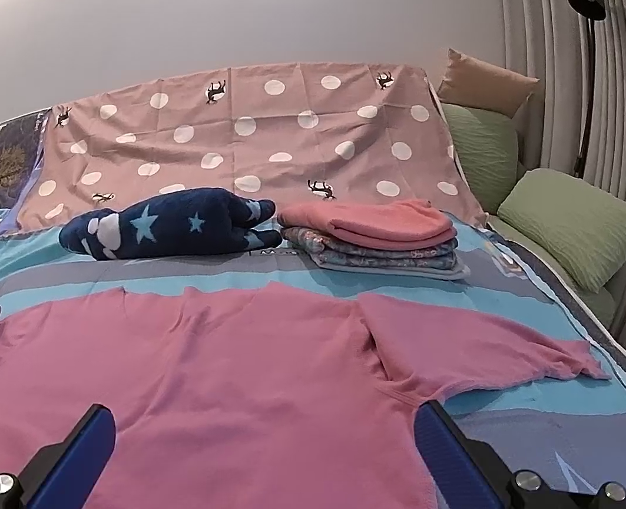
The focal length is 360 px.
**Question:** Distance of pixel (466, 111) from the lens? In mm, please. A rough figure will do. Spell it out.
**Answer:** One thousand two hundred twenty-seven millimetres

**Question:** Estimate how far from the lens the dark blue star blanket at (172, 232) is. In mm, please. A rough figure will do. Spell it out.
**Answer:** Four hundred eighty-seven millimetres

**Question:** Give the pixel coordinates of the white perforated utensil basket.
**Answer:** No white perforated utensil basket in view

